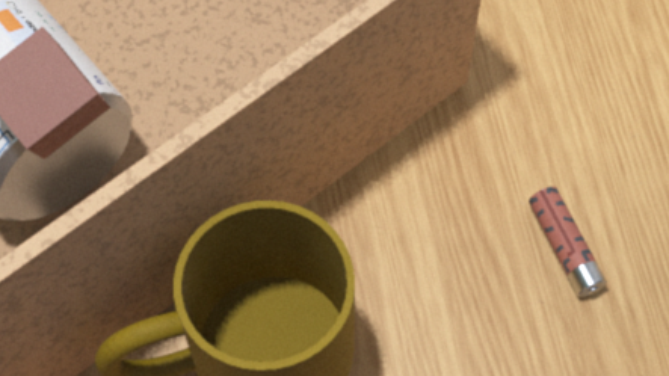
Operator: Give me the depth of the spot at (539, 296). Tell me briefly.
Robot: About 60.0 cm.
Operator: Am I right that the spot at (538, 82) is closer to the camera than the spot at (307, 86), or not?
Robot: no
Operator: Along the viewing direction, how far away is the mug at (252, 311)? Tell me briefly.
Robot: About 59.1 cm.
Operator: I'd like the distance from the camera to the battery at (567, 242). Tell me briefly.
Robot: 59.6 cm or so.
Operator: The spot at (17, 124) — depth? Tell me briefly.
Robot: Maybe 51.5 cm.
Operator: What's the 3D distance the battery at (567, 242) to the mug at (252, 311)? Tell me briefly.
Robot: Around 14.1 cm, point to point.
